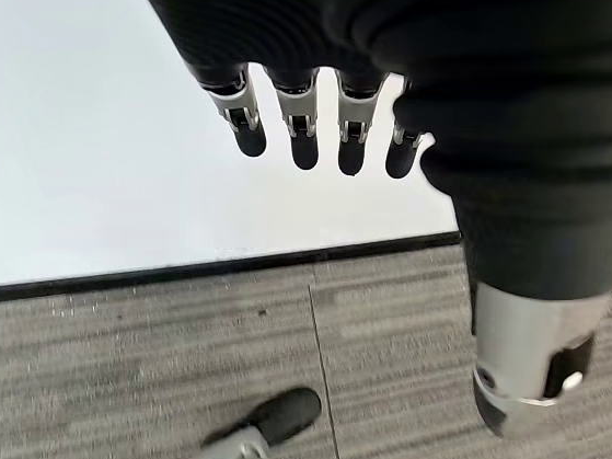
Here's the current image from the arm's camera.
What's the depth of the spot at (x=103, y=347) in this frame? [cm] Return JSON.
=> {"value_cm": 56.0}
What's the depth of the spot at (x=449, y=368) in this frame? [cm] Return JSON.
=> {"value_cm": 58.3}
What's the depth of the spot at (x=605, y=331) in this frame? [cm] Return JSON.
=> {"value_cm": 63.5}
